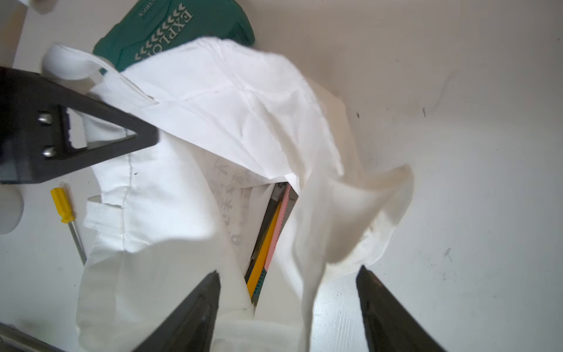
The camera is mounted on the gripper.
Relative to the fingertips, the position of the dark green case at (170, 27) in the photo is higher.
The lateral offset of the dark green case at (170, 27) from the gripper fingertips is 20.2 centimetres to the left.
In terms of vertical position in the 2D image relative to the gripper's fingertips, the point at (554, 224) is further up.
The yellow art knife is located 22.9 centimetres from the end effector's fingertips.
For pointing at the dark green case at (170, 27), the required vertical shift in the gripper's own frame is up.
